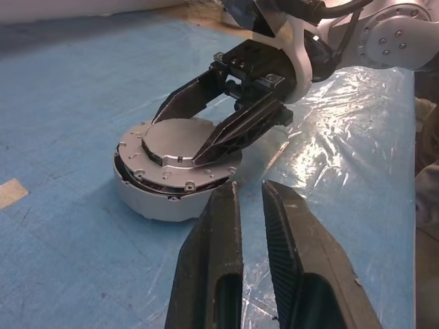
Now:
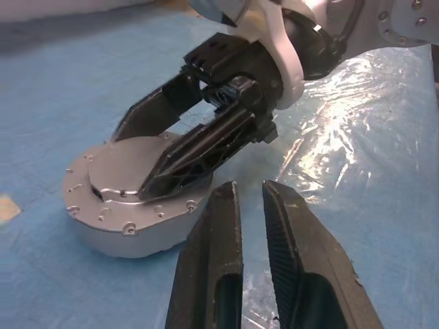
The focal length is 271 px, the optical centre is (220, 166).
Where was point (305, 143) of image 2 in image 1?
[290, 145]
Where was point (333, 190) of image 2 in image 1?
[313, 187]
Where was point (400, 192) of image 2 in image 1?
[373, 192]
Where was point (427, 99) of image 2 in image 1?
[405, 111]
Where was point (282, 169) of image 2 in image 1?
[268, 166]
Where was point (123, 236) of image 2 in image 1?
moved
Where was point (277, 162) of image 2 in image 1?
[264, 160]
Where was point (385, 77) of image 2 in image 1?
[369, 90]
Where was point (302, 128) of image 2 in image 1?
[288, 132]
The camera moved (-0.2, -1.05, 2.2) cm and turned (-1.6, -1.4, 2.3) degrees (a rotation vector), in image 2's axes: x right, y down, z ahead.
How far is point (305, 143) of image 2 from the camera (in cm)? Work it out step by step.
In image 1: (290, 145)
Lens distortion: small
Corrected for the turn = (290, 145) rotated by (1.6, 1.4, -2.3) degrees = (296, 134)
Disparity in x = 296 - 305 = -9 px, too small to triangulate
Estimated depth ≈ 26.4 cm
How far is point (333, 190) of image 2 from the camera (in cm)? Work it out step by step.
In image 1: (313, 187)
Lens distortion: small
Corrected for the turn = (313, 187) rotated by (1.6, 1.4, -2.3) degrees = (321, 176)
Disparity in y = 176 - 190 = -14 px
Pixels from centre = 176 - 166 = 10 px
Depth = (focal length * move down - pixels from centre * move ahead) / disparity = (271 * (-1.05) - 10 * 2.2) / (-14) = (-284.55 - 22) / (-14) = -306.55 / (-14) = 21.9 cm
